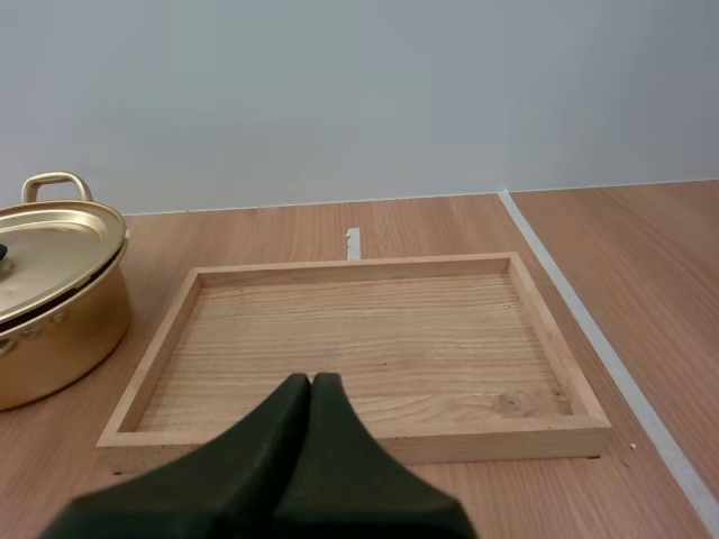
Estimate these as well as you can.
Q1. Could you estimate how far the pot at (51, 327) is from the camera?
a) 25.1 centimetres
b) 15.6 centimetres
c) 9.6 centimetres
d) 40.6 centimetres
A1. a)

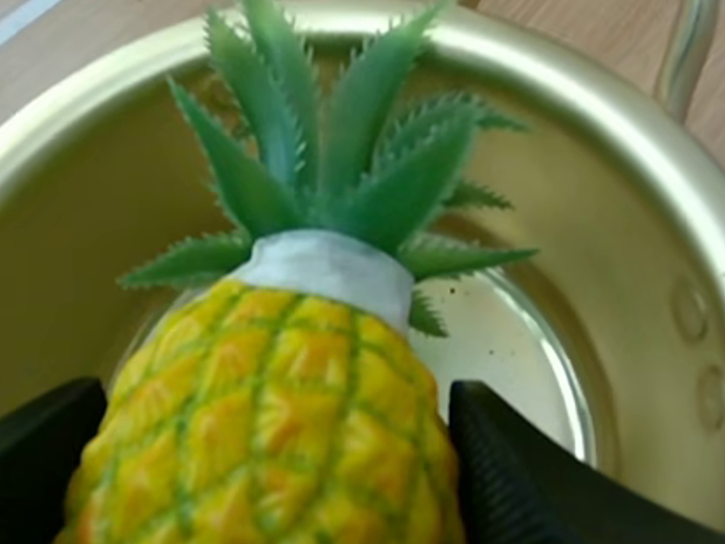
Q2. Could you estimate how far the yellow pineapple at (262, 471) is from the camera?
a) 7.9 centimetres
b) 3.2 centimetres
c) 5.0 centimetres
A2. a)

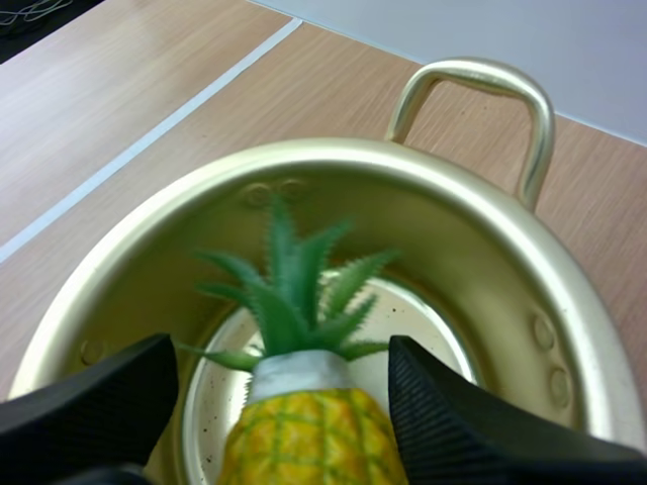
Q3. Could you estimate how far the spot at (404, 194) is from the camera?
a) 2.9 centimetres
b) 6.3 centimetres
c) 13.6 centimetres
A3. c)

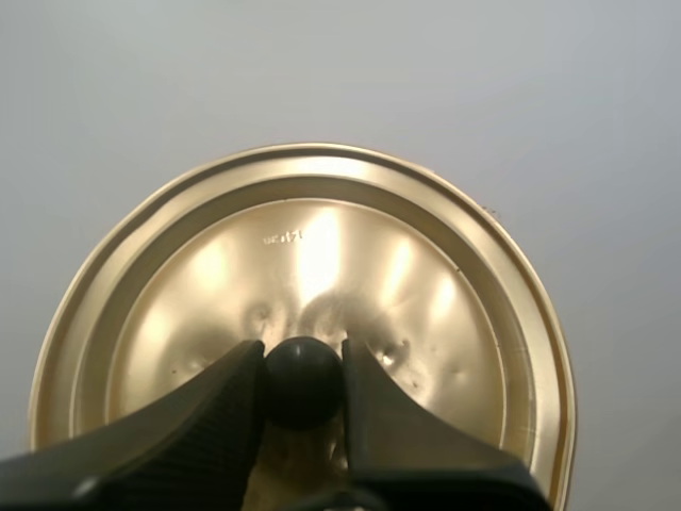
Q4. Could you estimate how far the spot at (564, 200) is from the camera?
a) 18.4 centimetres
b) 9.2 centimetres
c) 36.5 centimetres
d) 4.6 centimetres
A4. c)

